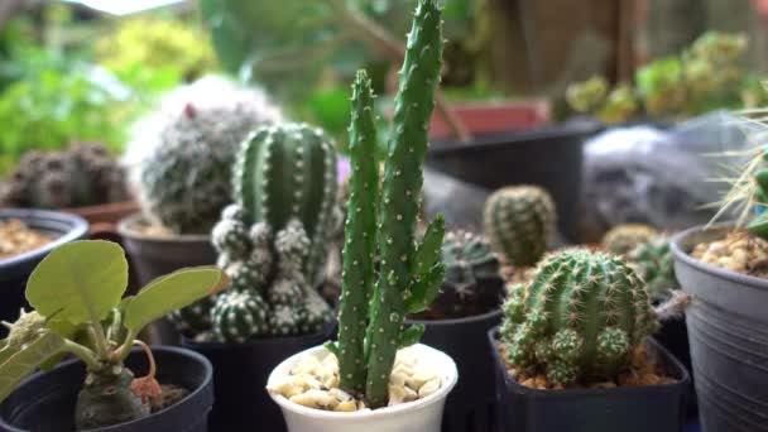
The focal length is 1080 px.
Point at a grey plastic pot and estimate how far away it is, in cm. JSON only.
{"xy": [163, 250], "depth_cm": 64.1}
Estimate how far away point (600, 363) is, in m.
0.468
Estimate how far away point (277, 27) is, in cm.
83.4
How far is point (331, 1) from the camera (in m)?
0.814
